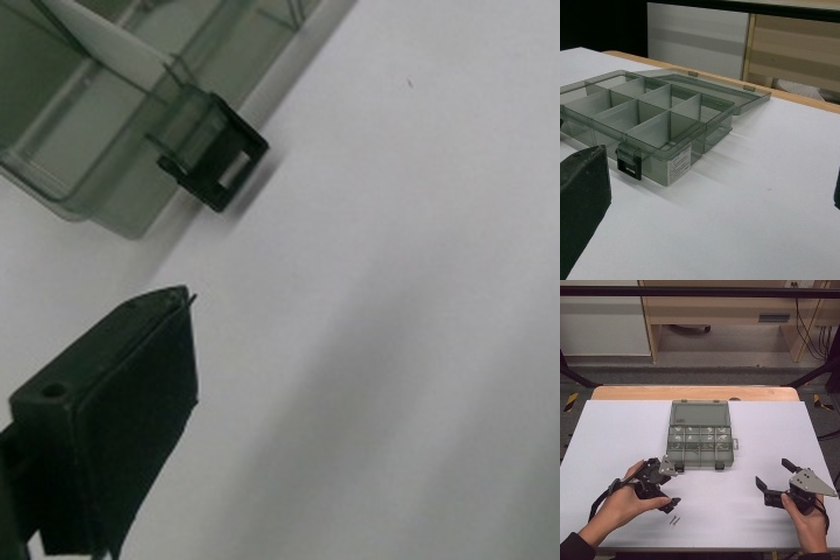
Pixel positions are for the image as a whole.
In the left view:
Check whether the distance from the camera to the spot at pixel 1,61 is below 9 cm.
No.
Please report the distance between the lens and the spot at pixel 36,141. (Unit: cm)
The spot at pixel 36,141 has a depth from the camera of 19.2 cm.
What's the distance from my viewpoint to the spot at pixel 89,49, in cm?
Looking through the camera, the spot at pixel 89,49 is about 18.6 cm away.
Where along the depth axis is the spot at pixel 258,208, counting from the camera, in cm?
The spot at pixel 258,208 lies at roughly 17.0 cm from the camera.
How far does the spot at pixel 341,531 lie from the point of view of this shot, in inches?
The distance between the lens and the spot at pixel 341,531 is 5.6 in.
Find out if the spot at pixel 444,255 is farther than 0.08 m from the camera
Yes.
